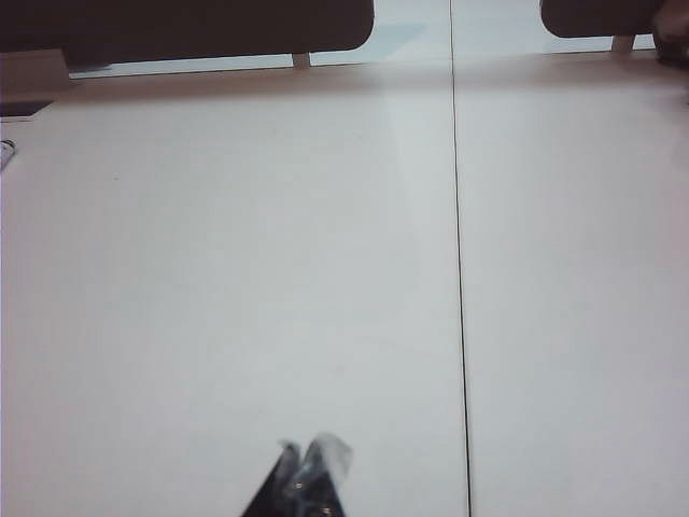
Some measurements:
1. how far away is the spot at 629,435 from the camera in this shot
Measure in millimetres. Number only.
210
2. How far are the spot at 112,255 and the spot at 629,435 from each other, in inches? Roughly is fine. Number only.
13
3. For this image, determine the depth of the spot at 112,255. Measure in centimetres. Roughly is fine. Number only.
35
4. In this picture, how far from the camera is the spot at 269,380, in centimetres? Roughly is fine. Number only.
25
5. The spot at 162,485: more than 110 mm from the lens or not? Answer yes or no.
yes
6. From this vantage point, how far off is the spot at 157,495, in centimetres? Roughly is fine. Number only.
21
